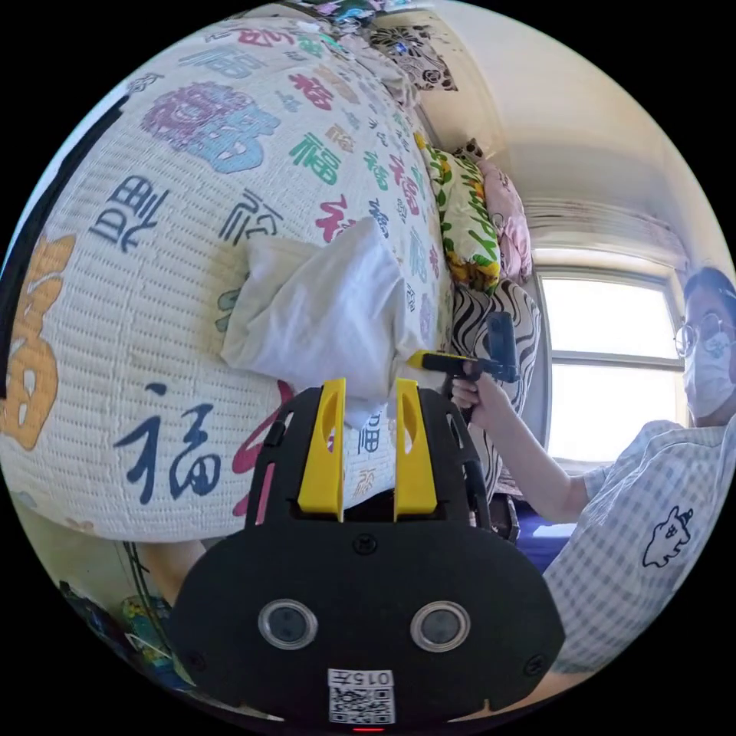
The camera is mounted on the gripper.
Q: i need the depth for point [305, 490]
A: About 0.064m from the camera.
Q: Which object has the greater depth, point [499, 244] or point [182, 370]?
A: Point [499, 244] is the more distant one.
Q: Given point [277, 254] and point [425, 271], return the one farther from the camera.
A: Point [425, 271] is the farther one.
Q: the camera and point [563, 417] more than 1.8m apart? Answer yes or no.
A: No
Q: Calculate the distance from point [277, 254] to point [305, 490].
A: My estimate is 0.212m.
